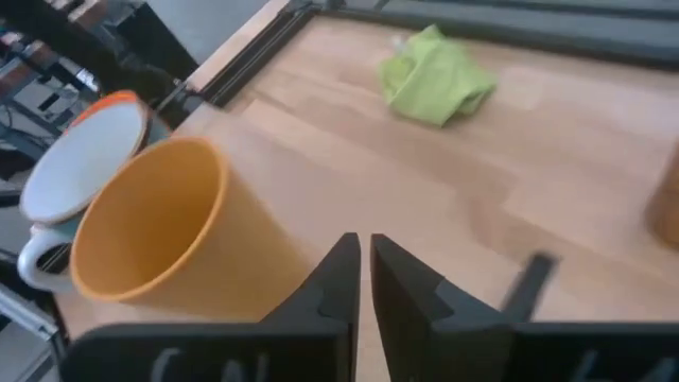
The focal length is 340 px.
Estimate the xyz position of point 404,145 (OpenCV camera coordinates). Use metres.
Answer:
(0.086, -0.059, 0.466)

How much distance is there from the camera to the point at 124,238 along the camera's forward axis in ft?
0.595

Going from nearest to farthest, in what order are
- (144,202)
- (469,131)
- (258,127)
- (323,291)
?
(323,291) < (144,202) < (469,131) < (258,127)

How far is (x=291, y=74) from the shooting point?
648 millimetres

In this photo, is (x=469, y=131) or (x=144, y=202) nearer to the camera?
(x=144, y=202)

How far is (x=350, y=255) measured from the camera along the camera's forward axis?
0.087m

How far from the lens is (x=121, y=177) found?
182mm

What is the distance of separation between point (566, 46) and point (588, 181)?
0.205m

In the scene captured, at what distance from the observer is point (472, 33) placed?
527mm

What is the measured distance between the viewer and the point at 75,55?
452 millimetres

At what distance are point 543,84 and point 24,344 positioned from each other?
32.41 inches

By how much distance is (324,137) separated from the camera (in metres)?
0.529

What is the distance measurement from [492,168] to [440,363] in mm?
384

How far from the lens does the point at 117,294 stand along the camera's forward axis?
0.142 meters

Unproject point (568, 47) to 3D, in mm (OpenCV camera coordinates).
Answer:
(297, -186, 448)

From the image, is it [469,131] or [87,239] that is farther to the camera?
[469,131]

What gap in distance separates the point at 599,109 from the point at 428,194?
217 millimetres

